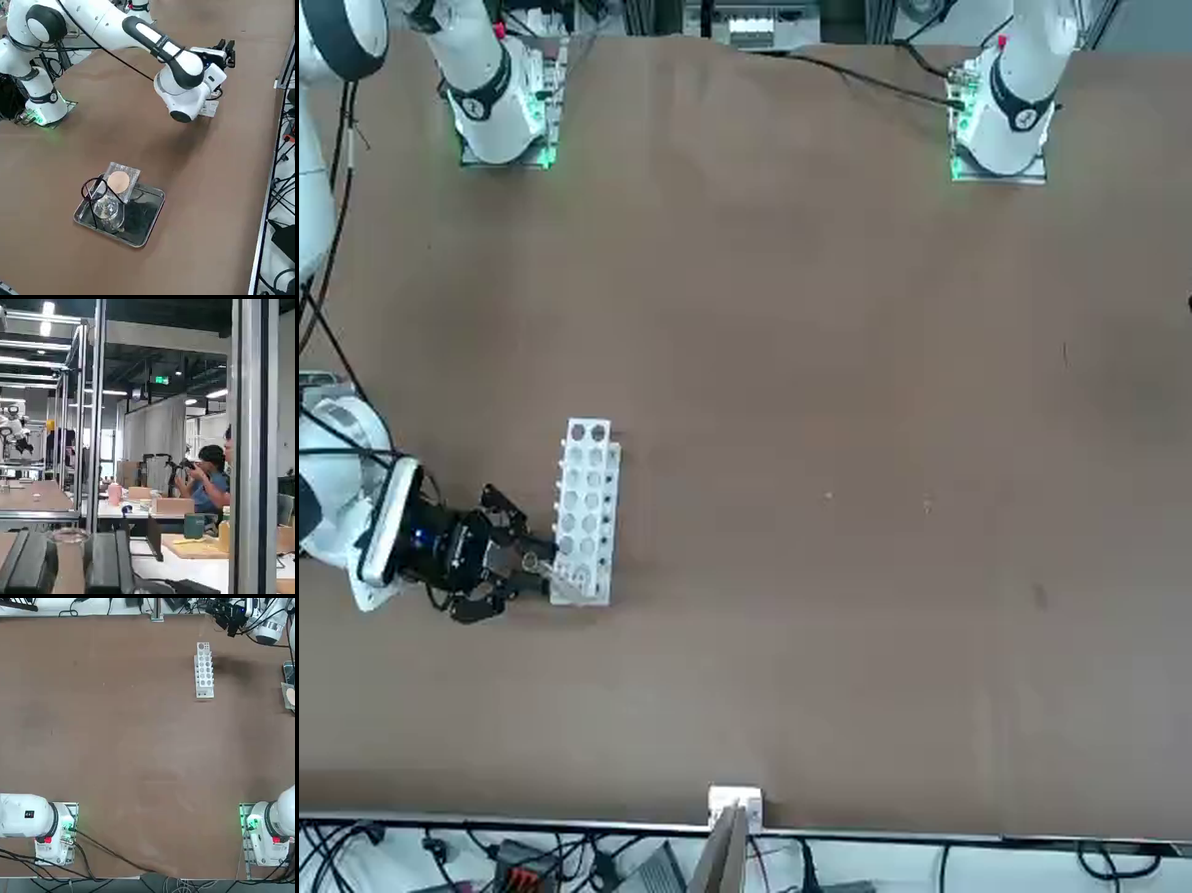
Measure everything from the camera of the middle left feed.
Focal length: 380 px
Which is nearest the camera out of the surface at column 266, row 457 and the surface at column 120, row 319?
surface at column 266, row 457
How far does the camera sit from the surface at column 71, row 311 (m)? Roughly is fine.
4.6
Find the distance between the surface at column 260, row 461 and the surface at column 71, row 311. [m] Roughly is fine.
4.6
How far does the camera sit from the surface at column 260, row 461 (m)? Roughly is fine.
0.5
